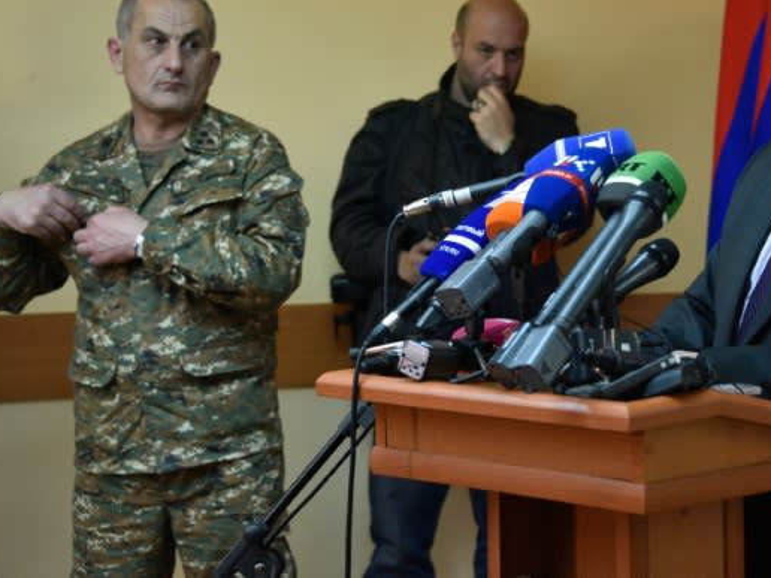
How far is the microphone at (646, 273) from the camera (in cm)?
167.7
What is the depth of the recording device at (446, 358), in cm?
157.5
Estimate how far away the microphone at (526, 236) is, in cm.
149.5
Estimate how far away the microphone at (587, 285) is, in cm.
143.8
